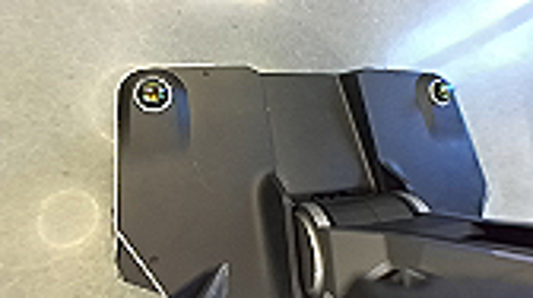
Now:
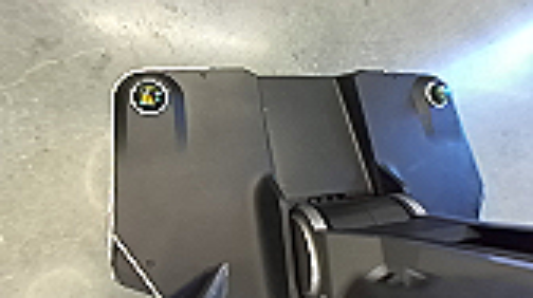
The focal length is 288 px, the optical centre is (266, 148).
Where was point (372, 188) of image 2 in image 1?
[375, 185]
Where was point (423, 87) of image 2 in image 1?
[426, 84]
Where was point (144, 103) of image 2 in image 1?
[147, 99]
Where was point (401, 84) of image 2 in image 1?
[404, 82]
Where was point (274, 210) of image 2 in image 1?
[277, 207]
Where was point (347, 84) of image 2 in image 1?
[350, 81]
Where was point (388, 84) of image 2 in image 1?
[391, 82]
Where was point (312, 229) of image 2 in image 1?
[315, 226]
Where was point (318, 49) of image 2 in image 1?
[320, 46]
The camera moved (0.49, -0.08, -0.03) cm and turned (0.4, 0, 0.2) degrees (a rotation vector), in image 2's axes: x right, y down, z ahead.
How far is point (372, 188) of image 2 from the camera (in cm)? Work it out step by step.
In image 1: (375, 185)
Lens distortion: small
Without the rotation = (375, 185) rotated by (-0.4, 0, -0.2) degrees = (375, 187)
Shift in x = 375 - 372 = 3 px, too small to triangulate
Estimated depth ~ 50.8 cm
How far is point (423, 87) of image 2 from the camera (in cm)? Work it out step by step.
In image 1: (426, 84)
Lens distortion: small
Without the rotation = (426, 84) rotated by (-0.4, 0, -0.2) degrees = (426, 86)
Shift in x = 426 - 423 = 3 px, too small to triangulate
Estimated depth ~ 57.7 cm
